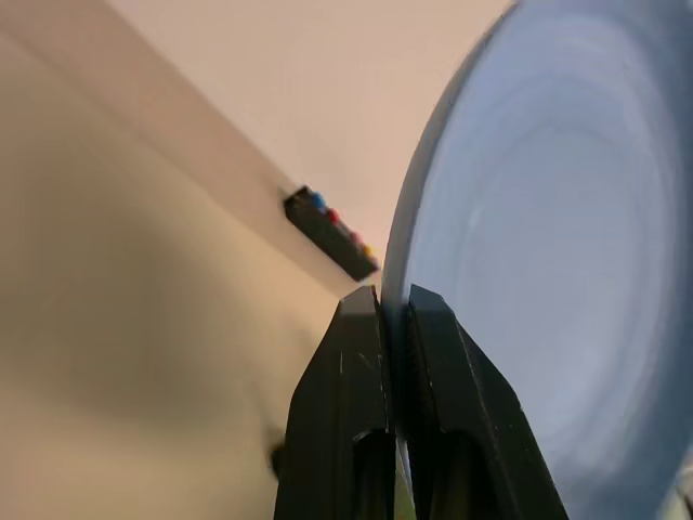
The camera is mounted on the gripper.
- From the camera's point of view, is the point at (484, 158) more than 5cm away? (Y/N)
- Y
- In this photo, does the point at (604, 436) lie less than 40cm from the point the shot was taken from? (Y/N)
- Y
- Estimate how far from the lens the point at (444, 306) is.
- approx. 8.1cm
- Need depth of the point at (648, 458) from the camera.
- approx. 17.4cm
- Estimate depth: the point at (619, 343).
- approx. 18.3cm
- Distance of the point at (475, 311) from the lens?
- approx. 12.8cm
- How far away from the viewer does the point at (561, 121) sit?
- approx. 14.1cm
